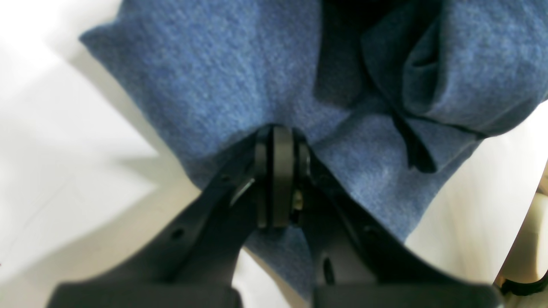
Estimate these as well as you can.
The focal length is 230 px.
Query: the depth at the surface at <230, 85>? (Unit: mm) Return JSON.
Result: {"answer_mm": 102}
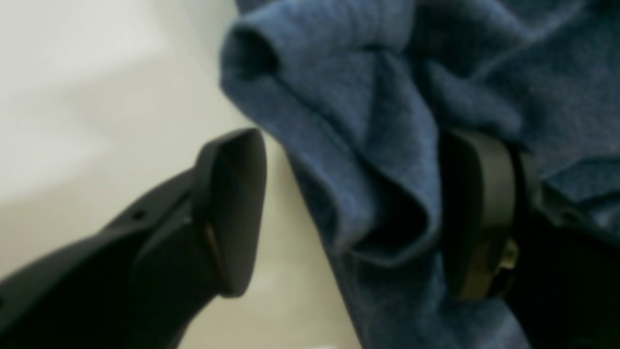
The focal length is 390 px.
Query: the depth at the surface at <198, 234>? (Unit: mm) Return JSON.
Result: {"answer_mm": 83}
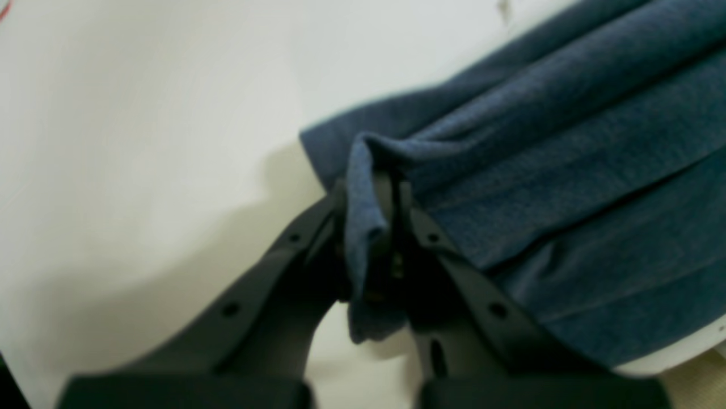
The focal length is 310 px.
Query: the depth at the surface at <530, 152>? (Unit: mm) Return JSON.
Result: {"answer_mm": 135}
